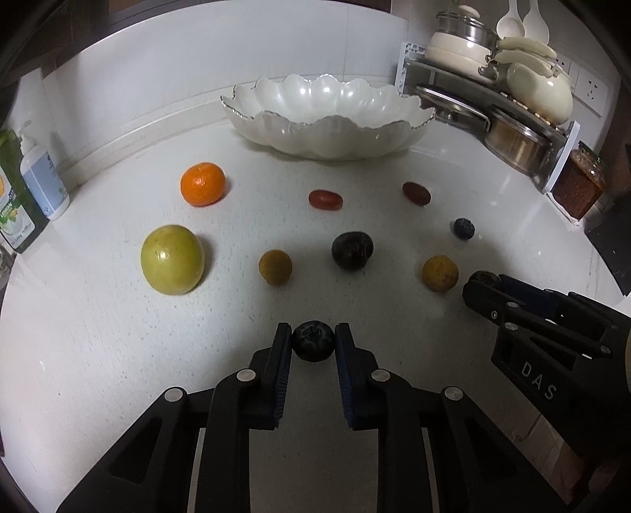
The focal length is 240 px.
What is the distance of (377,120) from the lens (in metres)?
0.33

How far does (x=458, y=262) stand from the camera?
18.0 cm

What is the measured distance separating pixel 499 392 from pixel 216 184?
286 mm

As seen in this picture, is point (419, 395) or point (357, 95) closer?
point (419, 395)

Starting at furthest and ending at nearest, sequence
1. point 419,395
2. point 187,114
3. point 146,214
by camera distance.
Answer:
point 187,114 → point 146,214 → point 419,395

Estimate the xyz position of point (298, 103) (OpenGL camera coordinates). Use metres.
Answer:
(-0.024, 0.281, -0.346)

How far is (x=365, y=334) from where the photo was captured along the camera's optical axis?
0.14 m

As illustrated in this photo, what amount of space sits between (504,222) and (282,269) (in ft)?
0.85

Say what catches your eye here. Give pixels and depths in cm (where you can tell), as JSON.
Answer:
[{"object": "green apple", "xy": [172, 259], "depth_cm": 13.3}, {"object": "jar", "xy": [578, 186]}, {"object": "white scalloped bowl", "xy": [331, 130], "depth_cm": 19.2}, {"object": "blueberry", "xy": [312, 340], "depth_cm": 11.3}]

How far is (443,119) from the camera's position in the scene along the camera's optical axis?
44.1 centimetres

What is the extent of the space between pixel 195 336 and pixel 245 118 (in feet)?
0.68

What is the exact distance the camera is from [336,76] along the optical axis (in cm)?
40.7

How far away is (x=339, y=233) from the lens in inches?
7.64

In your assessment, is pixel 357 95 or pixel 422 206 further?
pixel 357 95

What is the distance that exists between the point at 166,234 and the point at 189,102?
13.71 inches

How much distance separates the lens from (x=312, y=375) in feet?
0.42

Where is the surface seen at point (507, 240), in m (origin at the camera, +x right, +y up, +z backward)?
(0.212, 0.030, -0.201)

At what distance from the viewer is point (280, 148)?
0.761ft
